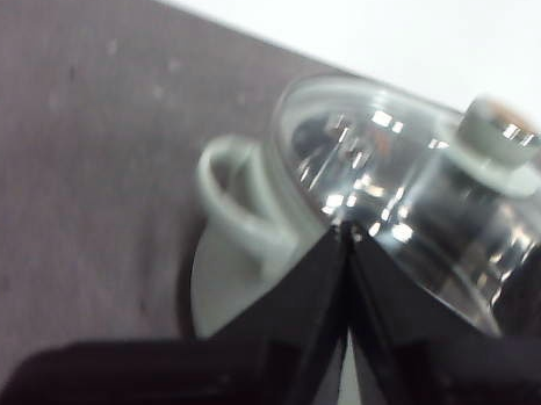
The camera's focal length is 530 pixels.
- After a horizontal flip of the image, would the lid sit on the right side of the pot handle?
- no
- Placing cropped thumbnails of the pot handle and the lid side by side in their original left-to-right order, which would be at the right end, the pot handle or the lid?
- the lid
- Suppose someone stood far beyond both objects, looking straight back toward the camera. Which would be farther from them, the pot handle or the lid?
- the pot handle
